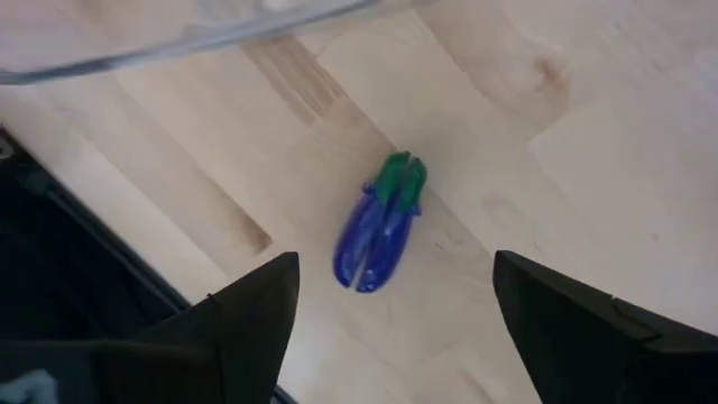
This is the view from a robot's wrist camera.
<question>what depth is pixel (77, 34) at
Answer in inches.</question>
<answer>About 7.6 in.</answer>
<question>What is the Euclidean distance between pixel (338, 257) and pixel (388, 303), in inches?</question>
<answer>About 2.2 in.</answer>
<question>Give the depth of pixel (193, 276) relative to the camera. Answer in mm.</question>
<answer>About 243 mm.</answer>
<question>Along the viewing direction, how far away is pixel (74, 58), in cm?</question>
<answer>About 20.1 cm.</answer>
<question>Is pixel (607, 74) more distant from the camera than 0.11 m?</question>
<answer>Yes.</answer>
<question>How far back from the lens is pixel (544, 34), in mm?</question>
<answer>About 149 mm.</answer>
